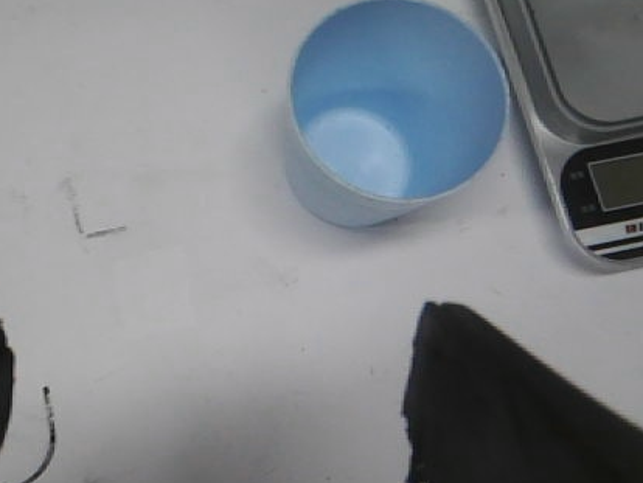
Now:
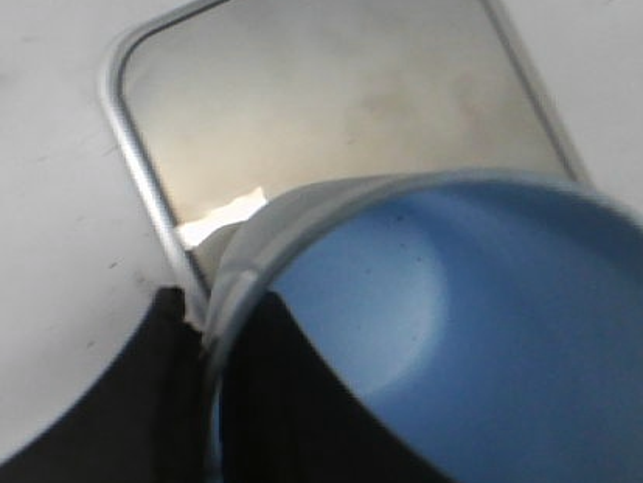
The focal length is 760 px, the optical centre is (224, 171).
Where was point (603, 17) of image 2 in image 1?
out of view
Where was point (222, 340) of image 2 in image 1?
on the gripper
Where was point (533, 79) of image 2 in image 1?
out of view
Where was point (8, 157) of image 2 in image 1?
out of view
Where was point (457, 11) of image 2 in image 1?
out of view
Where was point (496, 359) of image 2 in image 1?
out of view
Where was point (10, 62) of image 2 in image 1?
out of view
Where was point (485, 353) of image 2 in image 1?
out of view
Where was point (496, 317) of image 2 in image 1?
out of view
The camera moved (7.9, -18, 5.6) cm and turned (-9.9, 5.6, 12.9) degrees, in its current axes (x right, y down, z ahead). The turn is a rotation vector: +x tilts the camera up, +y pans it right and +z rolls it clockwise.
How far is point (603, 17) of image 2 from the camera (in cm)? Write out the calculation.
Match in image 1: out of view, so can't triangulate
Depth by eye ≈ 32.3 cm
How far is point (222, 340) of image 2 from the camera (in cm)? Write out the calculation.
Match in image 1: it moves with the camera, so can't triangulate
Depth by eye ≈ 10.9 cm
